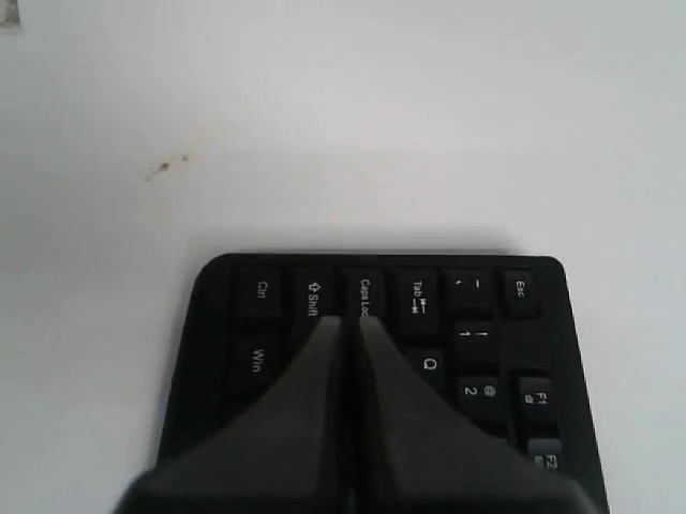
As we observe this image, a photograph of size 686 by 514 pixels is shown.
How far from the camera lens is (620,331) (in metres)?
0.211

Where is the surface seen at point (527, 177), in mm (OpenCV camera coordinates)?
(83, -26, 238)

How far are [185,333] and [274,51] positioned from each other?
144 mm

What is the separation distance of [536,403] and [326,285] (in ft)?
0.266

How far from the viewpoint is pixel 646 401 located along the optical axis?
201mm

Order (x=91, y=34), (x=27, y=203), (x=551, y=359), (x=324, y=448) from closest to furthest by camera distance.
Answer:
(x=324, y=448) → (x=551, y=359) → (x=27, y=203) → (x=91, y=34)

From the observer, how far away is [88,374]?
19.3 cm

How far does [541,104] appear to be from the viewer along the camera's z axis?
0.256 metres

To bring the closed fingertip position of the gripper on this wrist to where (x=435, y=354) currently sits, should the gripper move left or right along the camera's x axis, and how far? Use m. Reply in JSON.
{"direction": "right", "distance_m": 0.031}

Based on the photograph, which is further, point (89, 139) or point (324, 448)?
point (89, 139)

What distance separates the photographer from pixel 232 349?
0.182 meters

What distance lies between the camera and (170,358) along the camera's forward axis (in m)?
0.197

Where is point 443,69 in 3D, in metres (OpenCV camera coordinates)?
(0.050, -0.082, 0.261)

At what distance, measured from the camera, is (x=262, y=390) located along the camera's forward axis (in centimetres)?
17.6

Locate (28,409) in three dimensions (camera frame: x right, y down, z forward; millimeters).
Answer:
(-110, 61, 187)

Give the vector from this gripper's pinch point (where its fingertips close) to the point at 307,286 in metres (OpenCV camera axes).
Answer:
(-0.014, -0.015, 0.071)

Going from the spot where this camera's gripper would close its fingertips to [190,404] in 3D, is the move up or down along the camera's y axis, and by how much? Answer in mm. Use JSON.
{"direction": "down", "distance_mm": 22}

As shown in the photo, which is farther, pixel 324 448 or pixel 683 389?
pixel 683 389

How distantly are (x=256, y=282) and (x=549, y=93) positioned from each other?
0.170m

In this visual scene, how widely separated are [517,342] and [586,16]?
190mm

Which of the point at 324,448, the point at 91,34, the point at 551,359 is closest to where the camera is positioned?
the point at 324,448

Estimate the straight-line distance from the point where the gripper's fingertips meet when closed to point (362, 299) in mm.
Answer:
70

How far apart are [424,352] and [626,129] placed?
6.15 inches

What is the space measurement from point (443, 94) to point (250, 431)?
216 mm

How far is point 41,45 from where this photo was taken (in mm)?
250

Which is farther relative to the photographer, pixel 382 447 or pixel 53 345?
pixel 53 345

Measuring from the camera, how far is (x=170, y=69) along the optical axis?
25.0 cm
